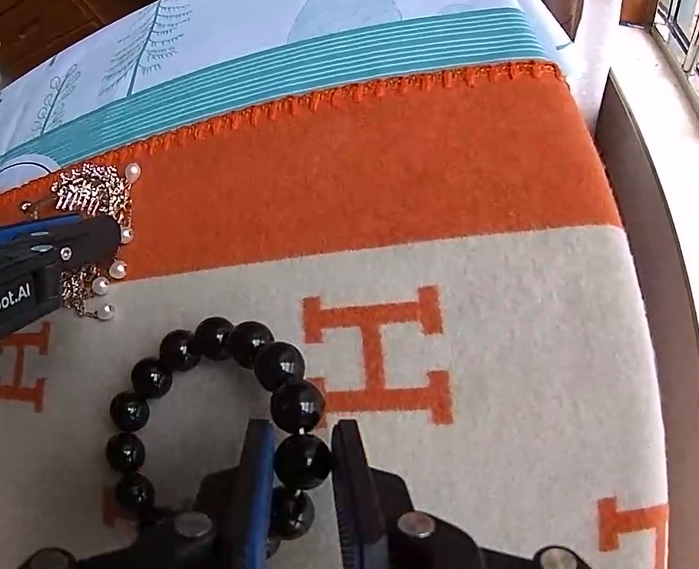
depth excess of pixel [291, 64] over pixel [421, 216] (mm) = 48
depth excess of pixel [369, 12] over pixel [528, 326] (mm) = 73
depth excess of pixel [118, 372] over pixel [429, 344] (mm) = 26
